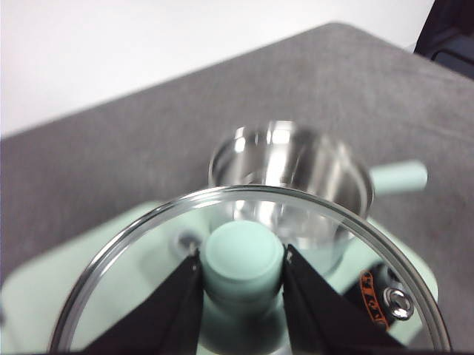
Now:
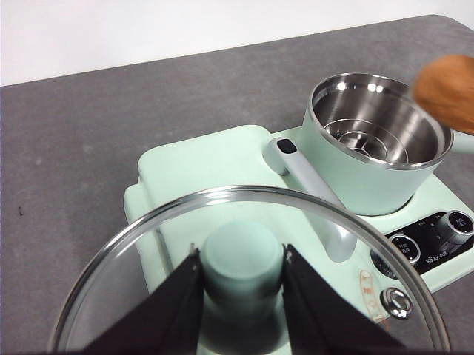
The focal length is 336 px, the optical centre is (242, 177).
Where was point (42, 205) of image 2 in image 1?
out of view
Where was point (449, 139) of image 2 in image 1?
[370, 190]
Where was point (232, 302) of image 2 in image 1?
moved
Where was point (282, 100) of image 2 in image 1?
[191, 149]
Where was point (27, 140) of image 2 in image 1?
out of view
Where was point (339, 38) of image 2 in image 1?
[243, 64]
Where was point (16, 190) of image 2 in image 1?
out of view
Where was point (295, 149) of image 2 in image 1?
hidden
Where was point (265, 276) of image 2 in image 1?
moved
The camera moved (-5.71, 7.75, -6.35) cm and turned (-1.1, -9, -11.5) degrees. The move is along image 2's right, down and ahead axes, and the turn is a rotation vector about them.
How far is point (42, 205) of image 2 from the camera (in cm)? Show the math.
In image 1: out of view, so can't triangulate
Estimated depth ≈ 42.6 cm
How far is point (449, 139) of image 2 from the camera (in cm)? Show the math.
In image 1: (370, 190)
Lens distortion: small
With the camera's turn undone = (370, 190) rotated by (1.1, 9, 11.5) degrees = (429, 217)
Parallax in y = 217 - 139 = 78 px
Pixels from centre = 217 - 177 = 40 px
Depth = (focal length × move down - pixels from centre × move ahead) / parallax = (336 × 7.75 - 40 × (-6.35)) / 78 = (2604 - (-254)) / 78 = 2858 / 78 = 36.6 cm
